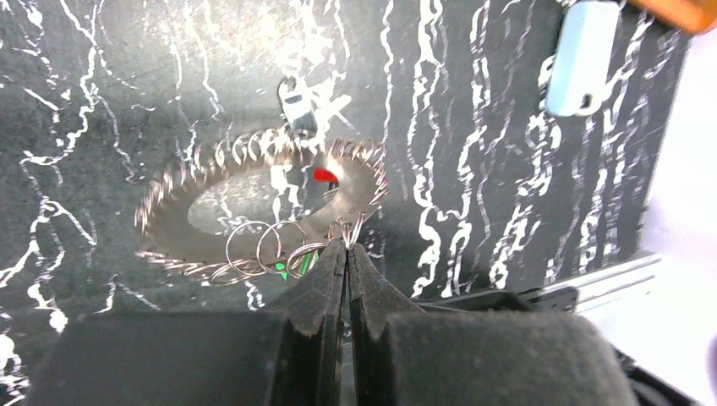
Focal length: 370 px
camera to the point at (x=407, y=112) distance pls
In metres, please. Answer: 0.317 m
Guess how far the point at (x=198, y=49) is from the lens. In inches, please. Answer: 9.4 in
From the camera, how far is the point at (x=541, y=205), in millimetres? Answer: 427 mm
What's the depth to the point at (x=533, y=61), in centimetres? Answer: 35.8 cm
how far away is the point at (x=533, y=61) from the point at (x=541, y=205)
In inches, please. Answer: 6.5 in
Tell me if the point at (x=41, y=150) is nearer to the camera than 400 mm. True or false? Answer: true
